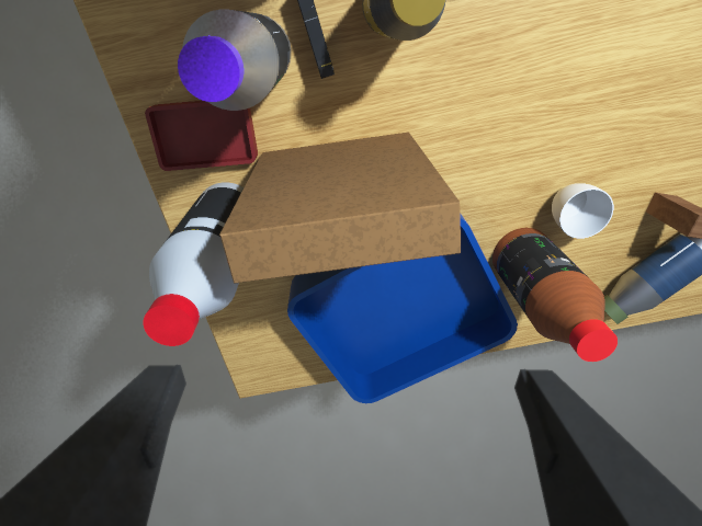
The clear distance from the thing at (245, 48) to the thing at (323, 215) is 5.5 cm.
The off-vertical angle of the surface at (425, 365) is 0°.
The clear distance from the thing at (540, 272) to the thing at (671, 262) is 6.8 cm.
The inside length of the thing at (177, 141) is 7.9 cm.
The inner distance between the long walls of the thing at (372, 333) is 14.7 cm.
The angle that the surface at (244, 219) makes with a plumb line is 0°.
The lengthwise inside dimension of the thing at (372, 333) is 17.9 cm.
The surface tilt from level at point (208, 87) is 0°.
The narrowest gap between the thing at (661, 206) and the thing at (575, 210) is 5.7 cm.
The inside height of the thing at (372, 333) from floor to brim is 4.1 cm.
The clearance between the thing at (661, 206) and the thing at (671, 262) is 1.7 cm.
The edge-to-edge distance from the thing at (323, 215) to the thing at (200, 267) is 1.9 cm.
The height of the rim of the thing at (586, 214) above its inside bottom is 3.3 cm.
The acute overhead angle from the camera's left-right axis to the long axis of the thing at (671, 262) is 45°.
